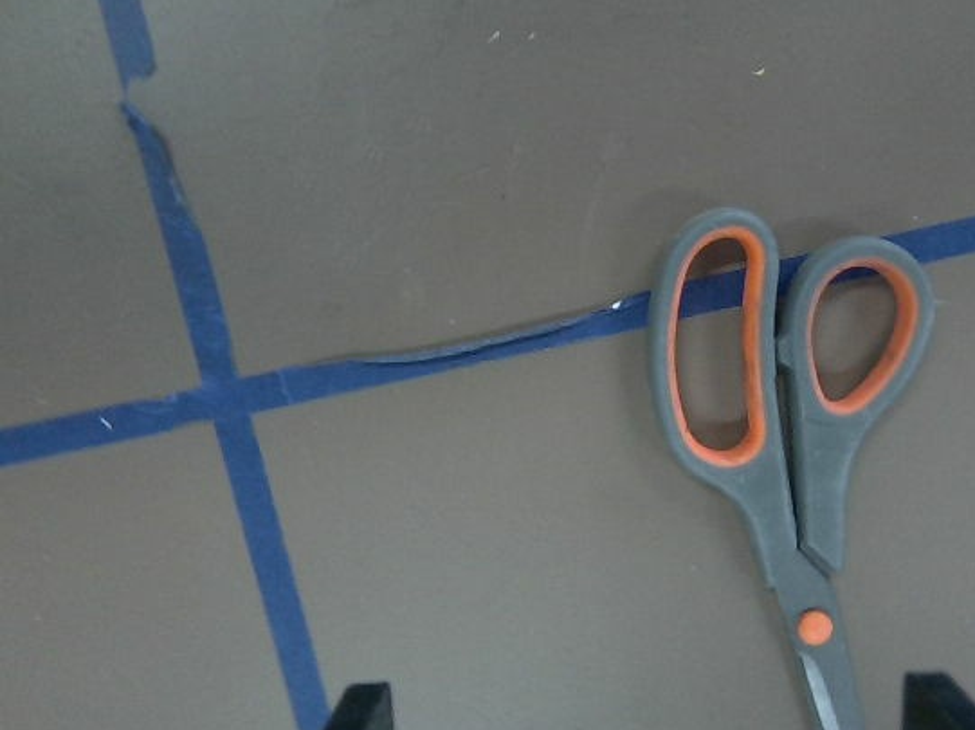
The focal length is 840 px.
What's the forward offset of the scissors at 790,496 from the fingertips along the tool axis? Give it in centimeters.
8.1 cm.
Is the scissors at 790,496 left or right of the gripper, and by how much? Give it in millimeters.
Right 47 mm.
